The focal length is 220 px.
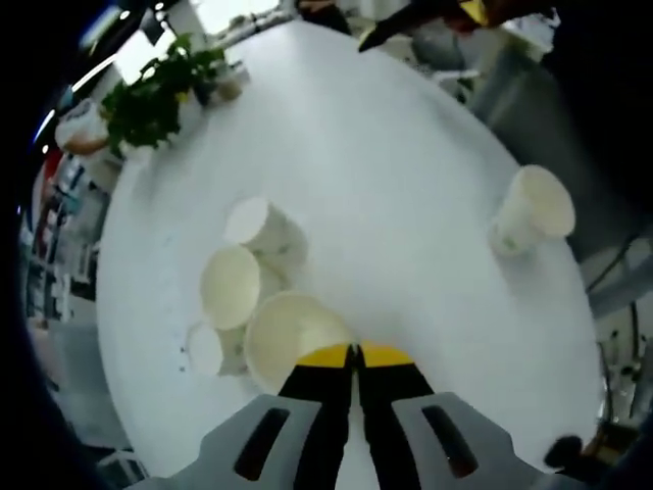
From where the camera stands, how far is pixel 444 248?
226 mm

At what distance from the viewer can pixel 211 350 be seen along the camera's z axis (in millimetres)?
145

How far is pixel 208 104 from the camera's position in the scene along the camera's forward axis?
17.42 inches

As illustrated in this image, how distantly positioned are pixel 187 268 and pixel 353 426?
0.322 meters

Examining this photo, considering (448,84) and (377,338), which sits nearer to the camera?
(377,338)

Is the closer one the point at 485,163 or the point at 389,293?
the point at 389,293

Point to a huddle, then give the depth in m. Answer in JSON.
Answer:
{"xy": [250, 296], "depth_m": 0.161}

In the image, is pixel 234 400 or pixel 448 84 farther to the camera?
pixel 448 84

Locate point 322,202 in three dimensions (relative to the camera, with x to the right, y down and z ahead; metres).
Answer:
(-0.033, -0.061, 0.267)

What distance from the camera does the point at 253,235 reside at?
0.563 ft

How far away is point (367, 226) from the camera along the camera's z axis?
0.812ft

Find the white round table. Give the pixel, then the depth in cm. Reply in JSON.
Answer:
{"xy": [409, 174], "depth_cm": 26.1}

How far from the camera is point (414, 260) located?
0.227 m

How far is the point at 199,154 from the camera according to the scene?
365 millimetres

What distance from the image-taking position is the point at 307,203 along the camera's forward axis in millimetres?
270

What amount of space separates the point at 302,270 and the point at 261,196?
13.1cm

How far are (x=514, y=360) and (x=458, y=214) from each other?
7.48 inches

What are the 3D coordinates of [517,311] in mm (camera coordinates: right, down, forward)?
(195, 70, 188)

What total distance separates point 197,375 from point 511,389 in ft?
1.364
